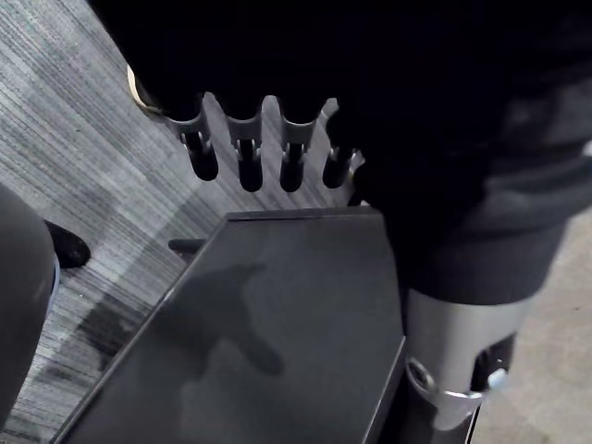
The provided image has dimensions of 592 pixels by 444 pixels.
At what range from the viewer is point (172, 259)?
65.1 centimetres

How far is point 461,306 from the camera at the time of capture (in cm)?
5.9

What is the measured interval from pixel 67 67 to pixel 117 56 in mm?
92

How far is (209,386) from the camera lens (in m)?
0.224

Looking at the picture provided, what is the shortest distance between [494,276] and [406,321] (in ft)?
0.093

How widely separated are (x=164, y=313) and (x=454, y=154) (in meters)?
0.389

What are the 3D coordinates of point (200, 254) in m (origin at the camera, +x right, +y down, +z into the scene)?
(-0.147, 0.036, 0.396)

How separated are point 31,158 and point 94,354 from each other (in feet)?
1.271

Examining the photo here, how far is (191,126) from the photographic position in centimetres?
12.3

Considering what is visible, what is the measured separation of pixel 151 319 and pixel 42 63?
499 millimetres

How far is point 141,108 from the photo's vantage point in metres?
0.589

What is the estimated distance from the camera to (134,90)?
0.574m

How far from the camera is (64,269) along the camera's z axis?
0.519 meters

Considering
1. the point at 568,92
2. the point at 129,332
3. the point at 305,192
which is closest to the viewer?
the point at 568,92

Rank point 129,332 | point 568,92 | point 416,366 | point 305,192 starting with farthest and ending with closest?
point 305,192
point 129,332
point 416,366
point 568,92

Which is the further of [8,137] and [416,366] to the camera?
[8,137]

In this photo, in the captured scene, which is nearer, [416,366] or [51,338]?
[416,366]

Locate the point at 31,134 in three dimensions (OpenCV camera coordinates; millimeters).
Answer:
(-474, -165, 480)

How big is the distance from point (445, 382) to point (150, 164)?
0.677 meters

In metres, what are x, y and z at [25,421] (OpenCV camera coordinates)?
(-0.504, 0.348, 0.487)

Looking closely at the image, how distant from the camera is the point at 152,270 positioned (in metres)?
0.623

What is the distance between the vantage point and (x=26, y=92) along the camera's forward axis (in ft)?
1.542

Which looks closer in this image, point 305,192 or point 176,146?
point 176,146
